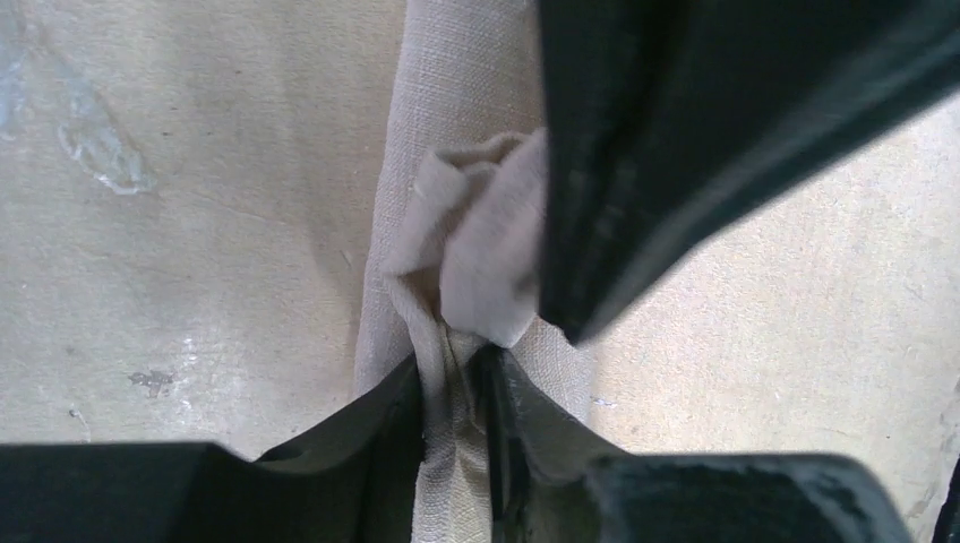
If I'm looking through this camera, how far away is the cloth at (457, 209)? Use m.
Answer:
0.097
